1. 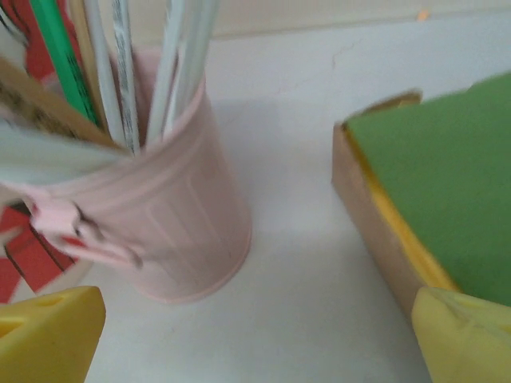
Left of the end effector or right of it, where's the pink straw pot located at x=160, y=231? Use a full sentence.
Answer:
In this image, the pink straw pot located at x=160, y=231 sits on the gripper's left.
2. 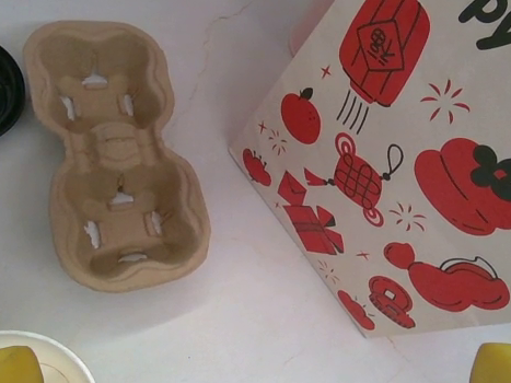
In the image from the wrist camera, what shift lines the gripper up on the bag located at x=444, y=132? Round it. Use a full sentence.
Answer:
Relative to where the gripper currently aims, the bag located at x=444, y=132 lies 10 cm to the right and 1 cm up.
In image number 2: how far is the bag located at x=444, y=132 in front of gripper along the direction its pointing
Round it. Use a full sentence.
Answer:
The bag located at x=444, y=132 lies ahead of the gripper tips, along the gripper axis, by 15 cm.
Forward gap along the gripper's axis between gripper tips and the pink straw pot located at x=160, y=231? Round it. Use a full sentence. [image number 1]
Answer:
Projected onto the approach axis, the distance from the fingertips to the pink straw pot located at x=160, y=231 comes to 4 cm.
